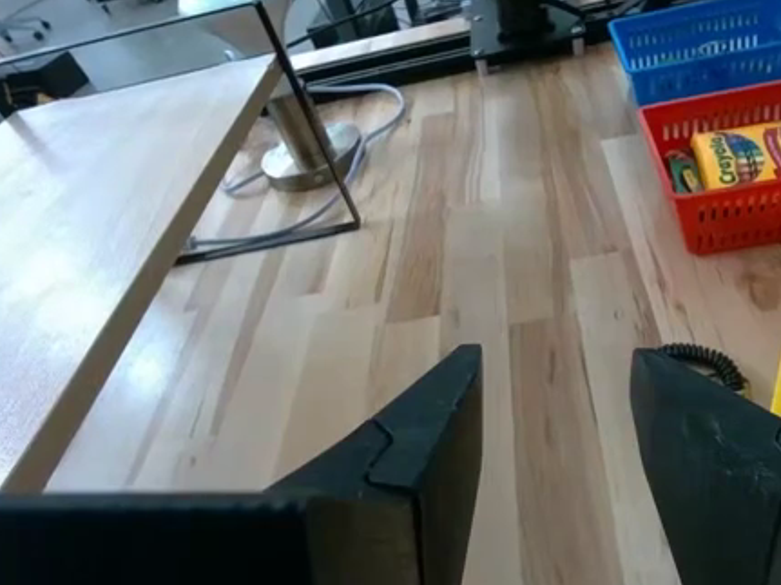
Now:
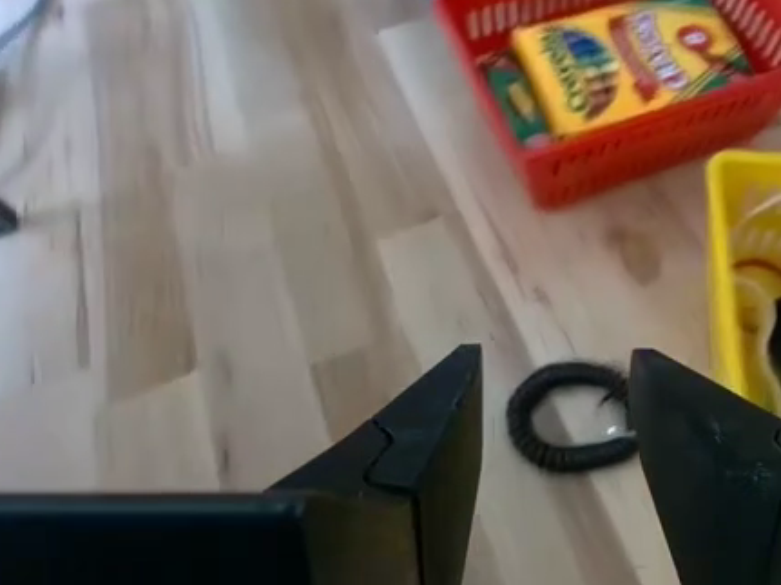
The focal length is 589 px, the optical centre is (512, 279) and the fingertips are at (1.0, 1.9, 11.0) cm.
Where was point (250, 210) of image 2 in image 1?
[493, 233]
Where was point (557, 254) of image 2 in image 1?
[699, 283]
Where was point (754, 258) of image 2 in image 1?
out of view
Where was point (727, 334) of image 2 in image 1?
out of view
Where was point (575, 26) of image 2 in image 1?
[738, 132]
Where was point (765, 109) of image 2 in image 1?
out of view
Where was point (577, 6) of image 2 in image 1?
[746, 122]
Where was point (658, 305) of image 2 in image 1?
[771, 325]
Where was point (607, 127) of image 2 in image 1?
[742, 189]
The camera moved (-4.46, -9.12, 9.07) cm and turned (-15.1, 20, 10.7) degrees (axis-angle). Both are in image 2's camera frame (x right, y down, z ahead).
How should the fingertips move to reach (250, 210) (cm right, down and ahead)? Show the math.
In image 1: (493, 233)
Lens distortion: small
With the camera's turn undone = (493, 233) rotated by (15.1, -20, -10.7) degrees = (242, 84)
Disparity in y = 84 - 210 = -126 px
Pixels from centre = 84 - 279 = -195 px
Depth = (focal length × move down - pixels from centre × move ahead) / disparity = (589 × (-9.12) - (-195) × 9.07) / (-126) = (-5371.68 - (-1768.65)) / (-126) = -3603.03 / (-126) = 28.6 cm
Right of the camera = (x - centre x) × depth / focal length = (250 - 512) × 28.6 / 589 = -12.7 cm
Down from the camera = (y - centre y) × depth / focal length = (210 - 279) × 28.6 / 589 = -3.4 cm
Offset = (right, down, depth) - fingertips = (-12.7, -3.4, 28.6) - (1.0, 1.9, 11.0) = (-13.7, -5.3, 17.6) cm
Between the fingers? no
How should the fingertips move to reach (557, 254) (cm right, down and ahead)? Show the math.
In image 1: (699, 283)
Lens distortion: small
With the camera's turn undone = (699, 283) rotated by (15.1, -20, -10.7) degrees = (473, 111)
Disparity in y = 111 - 254 = -143 px
Pixels from centre = 111 - 279 = -168 px
Depth = (focal length × move down - pixels from centre × move ahead) / disparity = (589 × (-9.12) - (-168) × 9.07) / (-143) = (-5371.68 - (-1523.76)) / (-143) = -3847.92 / (-143) = 26.9 cm
Right of the camera = (x - centre x) × depth / focal length = (557 - 512) × 26.9 / 589 = 2.1 cm
Down from the camera = (y - centre y) × depth / focal length = (254 - 279) × 26.9 / 589 = -1.1 cm
Offset = (right, down, depth) - fingertips = (2.1, -1.1, 26.9) - (1.0, 1.9, 11.0) = (1.1, -3.0, 15.9) cm
Between the fingers? no
